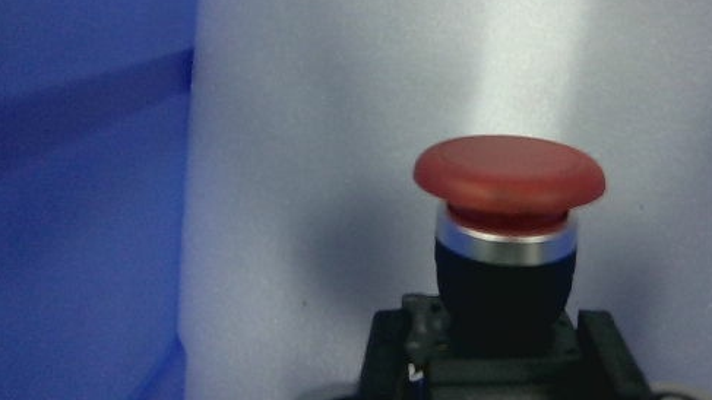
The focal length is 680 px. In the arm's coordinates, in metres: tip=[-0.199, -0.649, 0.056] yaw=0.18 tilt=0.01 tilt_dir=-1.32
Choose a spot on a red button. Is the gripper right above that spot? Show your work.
Red button: pixel (528, 180)
Going straight down, the gripper lands at: (484, 301)
Gap right in the picture ≈ 0.007 m
Gap up in the picture ≈ 0.044 m
Picture right, in the arm's axes = (cos(yaw), sin(yaw)) = (cos(0.18), sin(0.18)) = (0.984, 0.179)
Picture up, in the arm's axes = (-sin(yaw), cos(yaw)) = (-0.179, 0.984)
Move = gap right × picture right + gap up × picture up = 0.007 × (0.984, 0.179) + 0.044 × (-0.179, 0.984) = (-0.001, 0.045) m
New position = tip + move = (-0.199, -0.649) + (-0.001, 0.045) = (-0.200, -0.604) m
Length of the move = √((-0.001)² + 0.045²) = 0.045 m
Lined up (within 0.02 m)? 0.045 ≥ 0.02, so no
